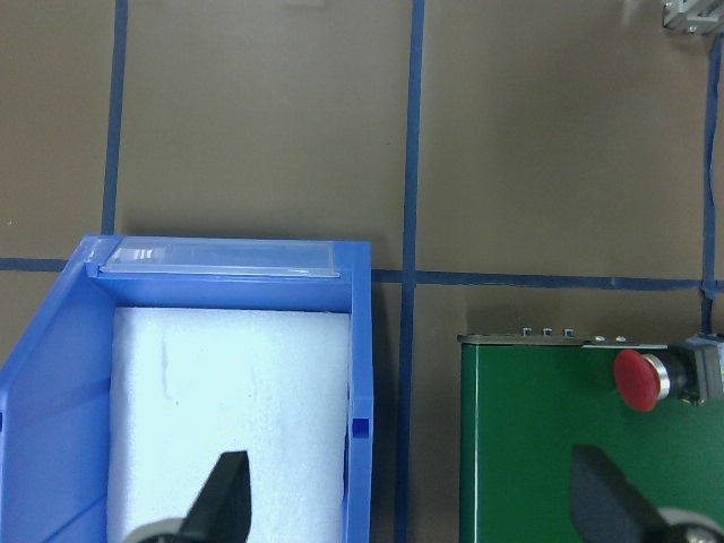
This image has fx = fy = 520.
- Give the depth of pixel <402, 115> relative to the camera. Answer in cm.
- 42.4 centimeters.
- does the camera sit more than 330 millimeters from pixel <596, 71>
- Yes.
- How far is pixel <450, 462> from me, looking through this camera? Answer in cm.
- 41.4 centimeters.
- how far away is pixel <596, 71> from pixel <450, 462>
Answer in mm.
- 338 millimeters.
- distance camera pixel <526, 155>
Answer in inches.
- 16.8 inches.
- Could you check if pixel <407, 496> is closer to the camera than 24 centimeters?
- No.
